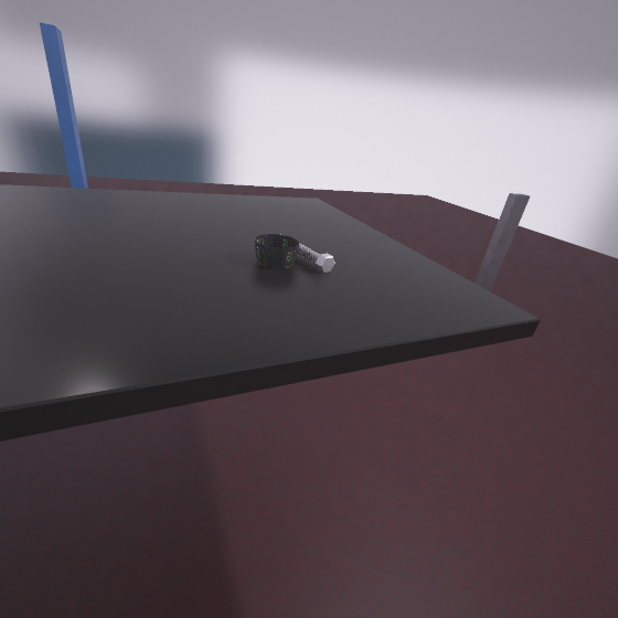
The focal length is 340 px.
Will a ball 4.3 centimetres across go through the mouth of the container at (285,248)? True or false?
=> True.
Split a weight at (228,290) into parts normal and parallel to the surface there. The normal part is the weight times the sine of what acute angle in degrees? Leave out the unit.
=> 90
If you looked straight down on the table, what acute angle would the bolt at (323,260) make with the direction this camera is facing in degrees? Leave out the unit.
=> 41
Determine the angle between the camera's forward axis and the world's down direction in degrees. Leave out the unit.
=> 62
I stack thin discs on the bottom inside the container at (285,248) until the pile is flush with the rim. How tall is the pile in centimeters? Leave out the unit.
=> 2.9
